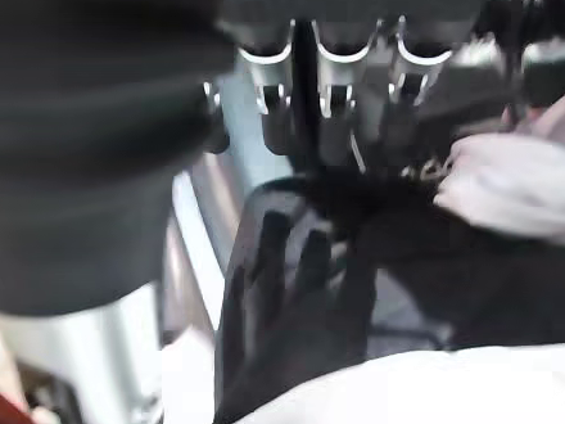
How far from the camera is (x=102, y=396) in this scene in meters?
0.105

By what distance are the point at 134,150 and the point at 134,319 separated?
49mm

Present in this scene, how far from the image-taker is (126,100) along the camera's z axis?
0.062 metres

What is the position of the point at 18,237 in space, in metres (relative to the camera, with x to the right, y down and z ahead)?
(-0.049, 0.005, 0.076)

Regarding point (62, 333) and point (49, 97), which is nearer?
point (49, 97)

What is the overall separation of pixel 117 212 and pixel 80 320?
1.30 inches

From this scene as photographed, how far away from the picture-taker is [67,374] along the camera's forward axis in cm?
10.0

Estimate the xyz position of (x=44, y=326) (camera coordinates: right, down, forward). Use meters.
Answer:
(-0.055, 0.026, 0.092)

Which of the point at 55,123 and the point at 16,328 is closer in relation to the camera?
the point at 55,123

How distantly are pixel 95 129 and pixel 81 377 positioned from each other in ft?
0.227

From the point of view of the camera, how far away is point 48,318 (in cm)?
9.1

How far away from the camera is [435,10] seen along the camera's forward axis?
0.070m

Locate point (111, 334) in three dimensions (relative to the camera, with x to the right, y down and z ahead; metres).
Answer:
(-0.042, 0.030, 0.097)

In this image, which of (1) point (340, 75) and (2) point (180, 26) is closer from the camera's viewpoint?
(2) point (180, 26)

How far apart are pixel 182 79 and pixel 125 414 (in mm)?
95

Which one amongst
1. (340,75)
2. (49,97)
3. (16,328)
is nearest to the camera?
(49,97)

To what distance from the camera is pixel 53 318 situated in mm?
91

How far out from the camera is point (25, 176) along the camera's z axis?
0.217 ft

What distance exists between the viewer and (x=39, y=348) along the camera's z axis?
95 mm

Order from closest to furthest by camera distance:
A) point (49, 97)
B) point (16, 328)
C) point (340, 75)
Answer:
point (49, 97), point (16, 328), point (340, 75)

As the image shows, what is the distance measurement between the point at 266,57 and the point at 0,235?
0.265 feet

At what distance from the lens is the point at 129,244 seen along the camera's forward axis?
8.6 centimetres
